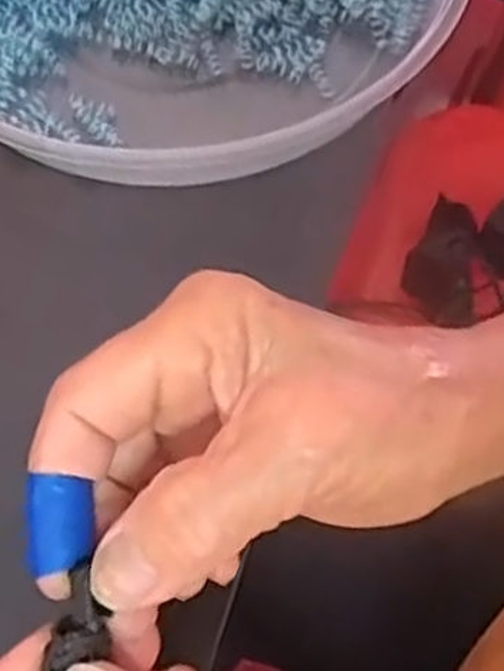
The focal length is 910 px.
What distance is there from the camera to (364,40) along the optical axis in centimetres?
36.9

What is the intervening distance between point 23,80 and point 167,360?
0.190m

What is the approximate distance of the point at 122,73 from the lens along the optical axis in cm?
36.4

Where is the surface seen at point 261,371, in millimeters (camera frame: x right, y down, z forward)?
(2, 8, 216)

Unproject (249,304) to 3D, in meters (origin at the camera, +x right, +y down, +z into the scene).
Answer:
(-0.001, -0.008, 0.220)

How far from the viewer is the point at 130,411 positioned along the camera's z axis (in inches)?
8.59

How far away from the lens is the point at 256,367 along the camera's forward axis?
0.217 meters

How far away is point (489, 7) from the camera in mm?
815

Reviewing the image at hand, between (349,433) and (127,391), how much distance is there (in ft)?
0.174

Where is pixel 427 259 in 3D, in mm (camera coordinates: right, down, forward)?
(112, -49, 587)

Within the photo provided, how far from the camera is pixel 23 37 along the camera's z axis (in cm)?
36.2

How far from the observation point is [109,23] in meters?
0.368

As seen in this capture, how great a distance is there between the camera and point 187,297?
21.8cm

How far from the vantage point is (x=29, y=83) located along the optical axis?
1.166 feet
